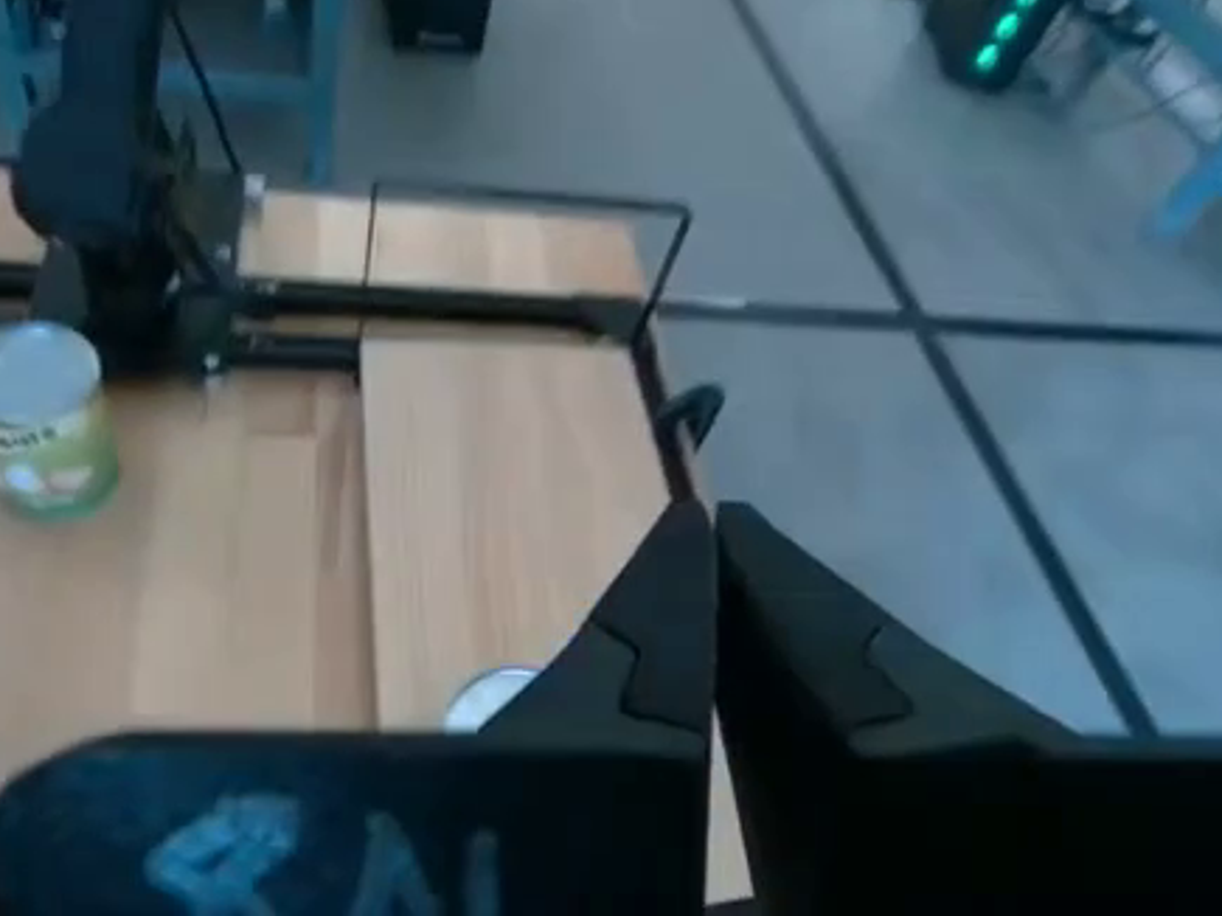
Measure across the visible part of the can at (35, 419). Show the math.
Actual size ≈ 11.6 cm
Endpoints: (18, 325), (53, 519)
Apparent size = √((53 - 18)² + (519 - 325)²) = 197 px
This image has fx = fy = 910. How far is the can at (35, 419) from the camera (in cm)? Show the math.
Distance = focal length × actual size / apparent size = 910 × 11.6 / 197 = 53.6 cm
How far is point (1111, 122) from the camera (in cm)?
358.5
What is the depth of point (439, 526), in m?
0.553
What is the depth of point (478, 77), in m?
2.640
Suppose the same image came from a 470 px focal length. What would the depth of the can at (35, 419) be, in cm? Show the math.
Distance = focal length × actual size / apparent size = 470 × 11.6 / 197 = 27.7 cm
